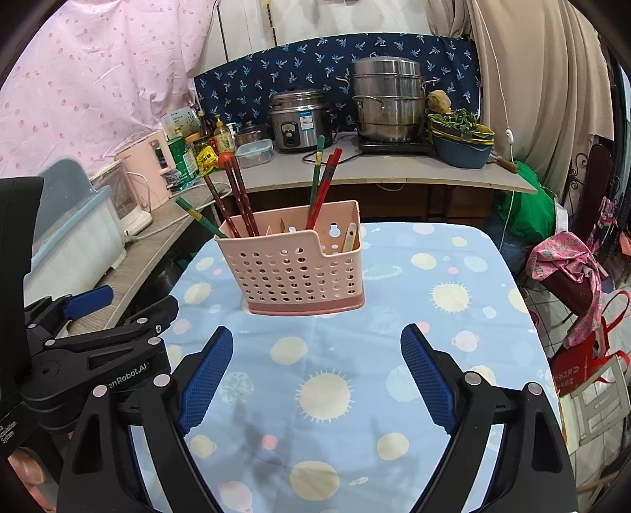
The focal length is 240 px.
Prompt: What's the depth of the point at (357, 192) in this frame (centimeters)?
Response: 77.2 centimeters

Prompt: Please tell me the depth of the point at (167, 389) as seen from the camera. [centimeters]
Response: 6.0 centimeters

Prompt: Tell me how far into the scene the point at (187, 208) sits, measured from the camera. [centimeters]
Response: 24.5 centimeters

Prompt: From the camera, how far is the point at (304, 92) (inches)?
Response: 30.2 inches

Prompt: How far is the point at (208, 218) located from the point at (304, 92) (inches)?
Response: 23.3 inches

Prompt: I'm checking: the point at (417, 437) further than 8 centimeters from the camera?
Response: yep

